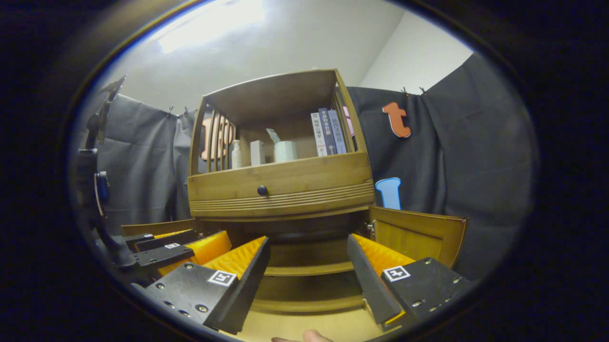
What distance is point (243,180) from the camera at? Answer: ~39.2cm
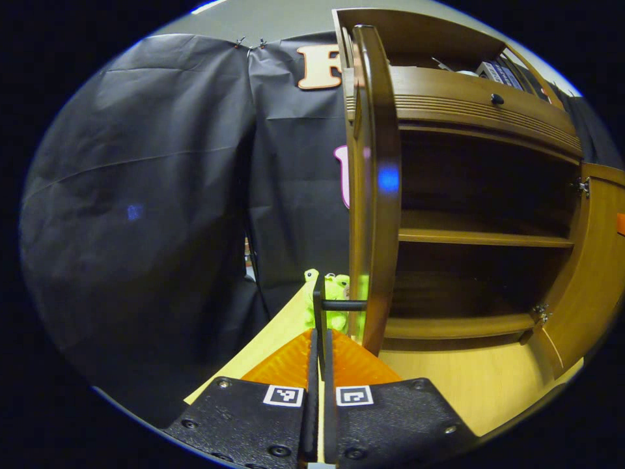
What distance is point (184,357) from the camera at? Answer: ~44.9cm
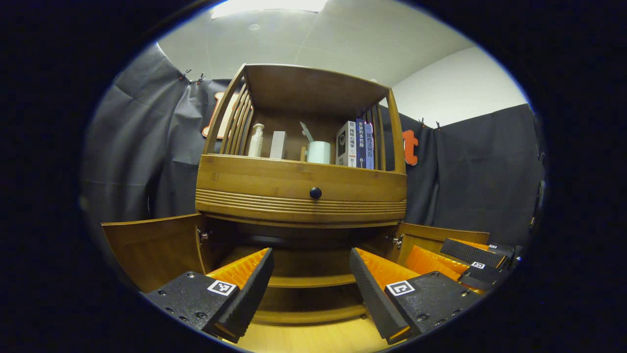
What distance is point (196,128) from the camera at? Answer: ~54.6cm
